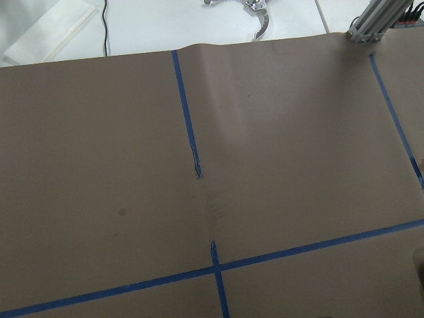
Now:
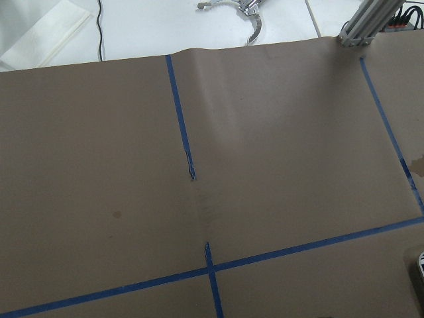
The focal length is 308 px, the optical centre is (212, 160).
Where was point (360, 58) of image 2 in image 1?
[370, 55]
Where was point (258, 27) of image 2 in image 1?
[266, 22]
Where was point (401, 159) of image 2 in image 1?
[411, 158]
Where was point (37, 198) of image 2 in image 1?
[41, 195]
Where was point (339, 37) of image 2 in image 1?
[349, 33]
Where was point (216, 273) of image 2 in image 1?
[222, 272]
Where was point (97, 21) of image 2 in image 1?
[102, 16]
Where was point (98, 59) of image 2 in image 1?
[103, 55]
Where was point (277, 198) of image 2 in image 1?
[284, 197]
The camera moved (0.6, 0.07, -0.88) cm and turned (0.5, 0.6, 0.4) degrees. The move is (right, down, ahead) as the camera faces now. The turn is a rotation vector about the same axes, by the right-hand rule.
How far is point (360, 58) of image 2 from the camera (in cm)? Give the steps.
Match in image 1: (370, 55)
Lens distortion: small
With the camera's turn undone = (370, 55) rotated by (-0.5, -0.6, -0.4) degrees = (365, 57)
Shift in x = 365 - 360 = 5 px, too small to triangulate
Depth: about 64.8 cm
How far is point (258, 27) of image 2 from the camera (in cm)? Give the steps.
Match in image 1: (266, 22)
Lens distortion: small
With the camera's turn undone = (266, 22) rotated by (-0.5, -0.6, -0.4) degrees = (262, 25)
Shift in x = 262 - 258 = 4 px, too small to triangulate
Depth: about 77.0 cm
